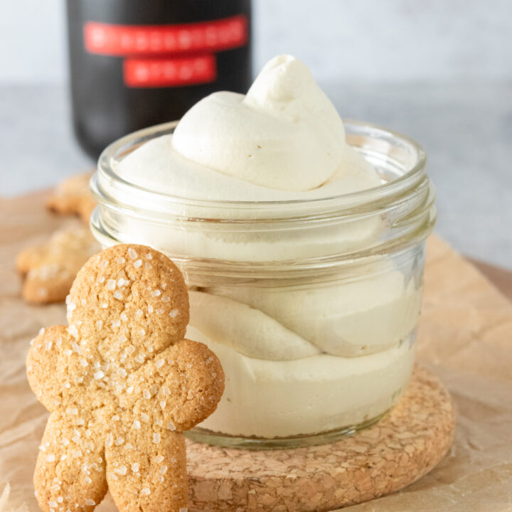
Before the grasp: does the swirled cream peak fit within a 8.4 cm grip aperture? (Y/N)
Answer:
Y
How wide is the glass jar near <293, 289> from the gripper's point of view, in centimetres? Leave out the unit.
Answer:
8.2
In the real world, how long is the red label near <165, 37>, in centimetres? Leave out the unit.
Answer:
6.4
